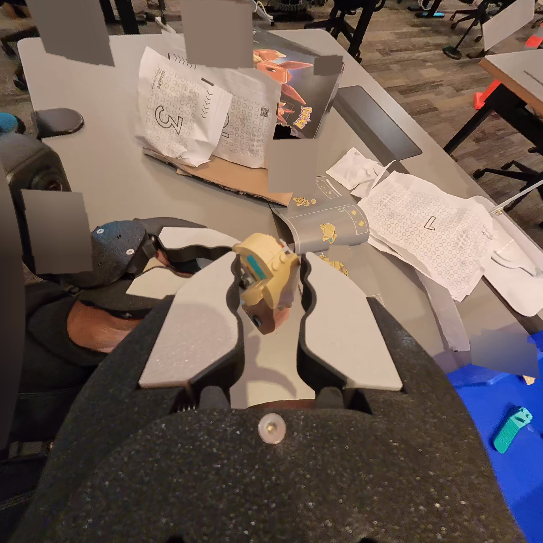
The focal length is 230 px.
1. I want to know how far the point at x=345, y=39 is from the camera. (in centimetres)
It's about 251.8 cm away.
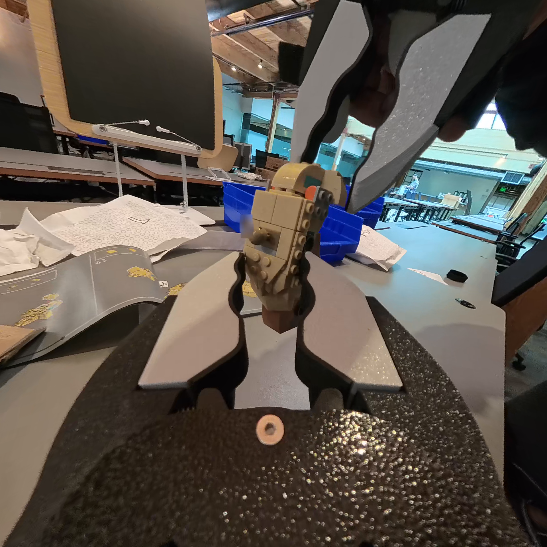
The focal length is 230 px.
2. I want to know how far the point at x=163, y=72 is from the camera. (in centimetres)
It's about 49.7 cm away.
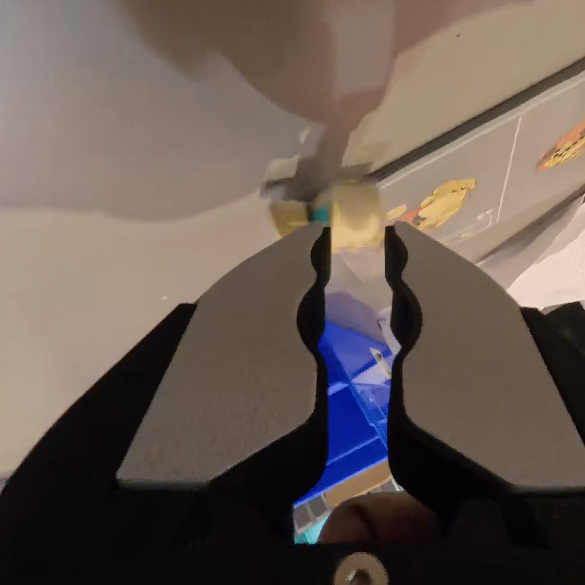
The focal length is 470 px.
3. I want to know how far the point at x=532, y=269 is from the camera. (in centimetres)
It's about 34.4 cm away.
